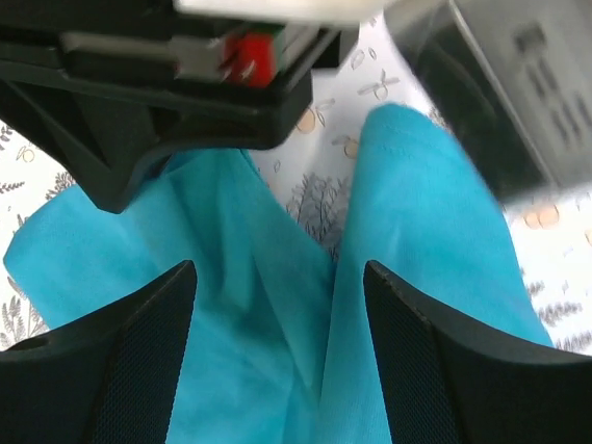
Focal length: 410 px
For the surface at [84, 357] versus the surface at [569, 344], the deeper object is the surface at [569, 344].
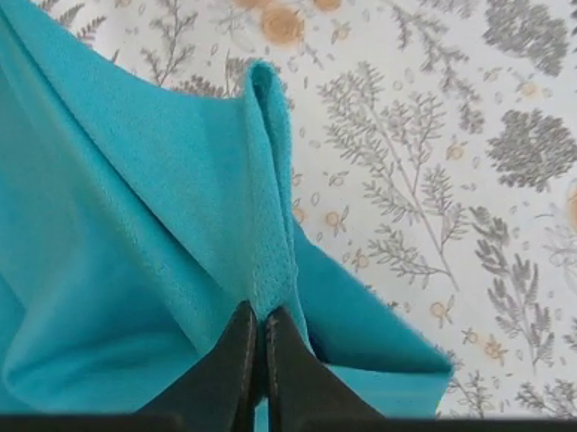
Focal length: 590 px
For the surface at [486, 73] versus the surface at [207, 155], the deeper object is the surface at [486, 73].
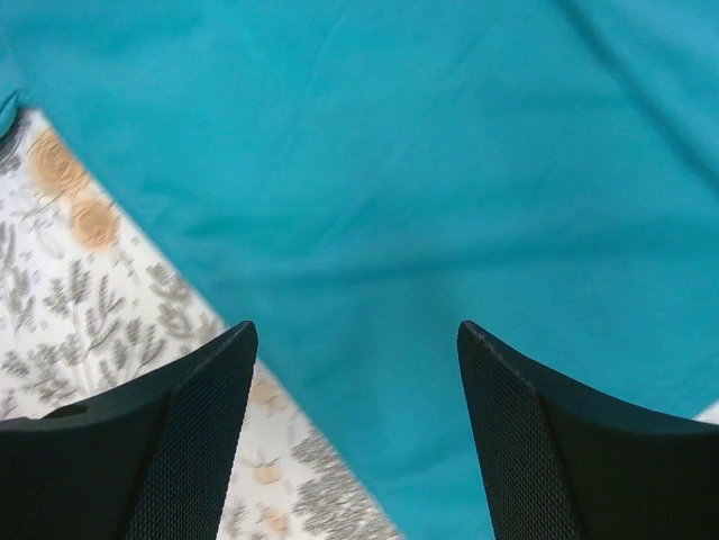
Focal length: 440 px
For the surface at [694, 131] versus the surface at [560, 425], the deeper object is the surface at [694, 131].
